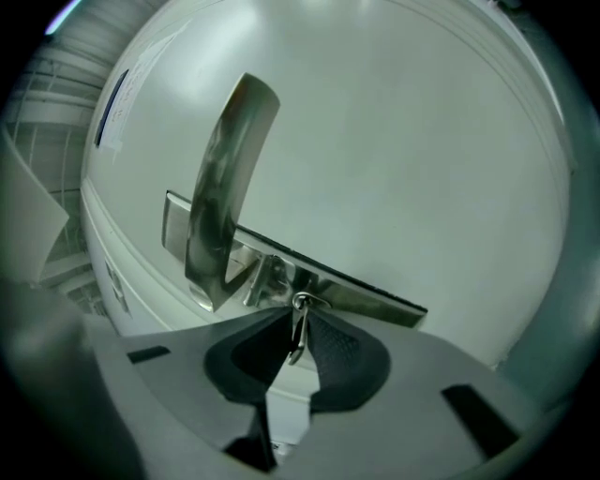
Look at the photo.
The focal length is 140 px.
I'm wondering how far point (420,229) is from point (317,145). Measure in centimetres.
11.1 centimetres
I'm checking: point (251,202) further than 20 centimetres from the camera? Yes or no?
no
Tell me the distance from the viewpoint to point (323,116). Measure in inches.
3.6 inches
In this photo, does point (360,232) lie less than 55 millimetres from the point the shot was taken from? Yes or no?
no
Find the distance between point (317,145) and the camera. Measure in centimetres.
9.8 centimetres
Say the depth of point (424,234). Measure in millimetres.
100 millimetres
